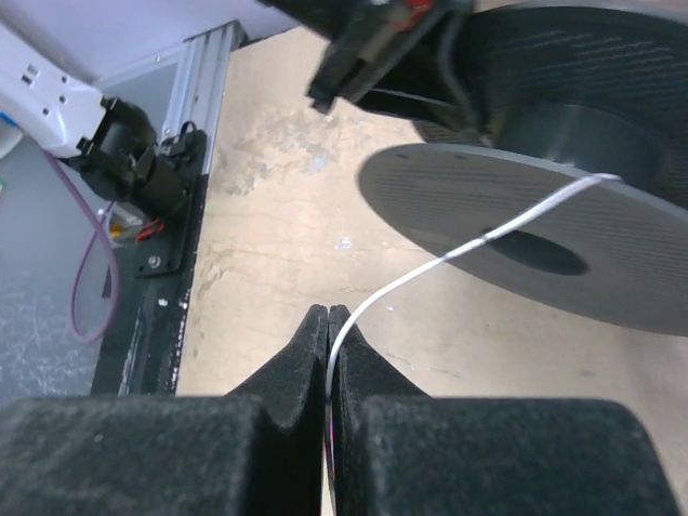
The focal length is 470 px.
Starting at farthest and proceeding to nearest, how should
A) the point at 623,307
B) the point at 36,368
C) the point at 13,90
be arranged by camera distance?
1. the point at 36,368
2. the point at 13,90
3. the point at 623,307

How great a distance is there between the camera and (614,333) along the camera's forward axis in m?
0.34

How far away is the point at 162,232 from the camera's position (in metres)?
0.55

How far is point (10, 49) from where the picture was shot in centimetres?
37.7

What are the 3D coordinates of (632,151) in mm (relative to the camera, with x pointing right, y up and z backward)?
(126, 46, -208)

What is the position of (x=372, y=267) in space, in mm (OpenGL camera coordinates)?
(26, -9, -435)

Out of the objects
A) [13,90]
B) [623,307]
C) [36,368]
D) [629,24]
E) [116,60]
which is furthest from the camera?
[116,60]

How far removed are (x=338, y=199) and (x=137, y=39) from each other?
0.47m

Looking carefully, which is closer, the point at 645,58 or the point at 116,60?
the point at 645,58

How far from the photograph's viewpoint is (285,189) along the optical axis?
517 millimetres

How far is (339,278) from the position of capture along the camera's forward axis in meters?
0.44

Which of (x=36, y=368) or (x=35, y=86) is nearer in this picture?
(x=35, y=86)

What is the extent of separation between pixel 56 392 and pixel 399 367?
0.39 meters

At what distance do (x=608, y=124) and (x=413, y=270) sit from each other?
0.751 feet

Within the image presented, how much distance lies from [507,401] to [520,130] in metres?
0.22

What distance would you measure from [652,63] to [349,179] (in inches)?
12.98

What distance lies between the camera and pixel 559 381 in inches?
13.34

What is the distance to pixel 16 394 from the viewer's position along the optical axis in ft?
1.76

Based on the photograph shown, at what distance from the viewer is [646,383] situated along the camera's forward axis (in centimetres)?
31.9

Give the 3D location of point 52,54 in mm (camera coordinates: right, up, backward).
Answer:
(-464, 323, -734)

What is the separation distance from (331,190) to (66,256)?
1.236ft

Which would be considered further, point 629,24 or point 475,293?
point 475,293

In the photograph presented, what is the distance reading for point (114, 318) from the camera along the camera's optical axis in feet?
1.73
